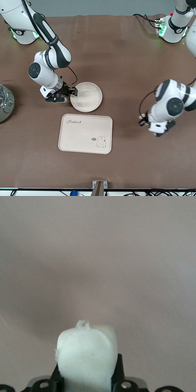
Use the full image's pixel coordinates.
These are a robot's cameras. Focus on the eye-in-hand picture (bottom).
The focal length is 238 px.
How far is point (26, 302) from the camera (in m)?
0.21
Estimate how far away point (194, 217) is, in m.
0.19
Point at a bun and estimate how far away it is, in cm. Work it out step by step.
Location: (86, 363)
Edges: (60, 375), (112, 375)
Size in pixels = 112 - 60 = 52 px
True size ≈ 2.9 cm
Distance from the camera = focal length × true size / size in pixels = 238 × 2.9 / 52 = 13.3 cm
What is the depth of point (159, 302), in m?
0.21
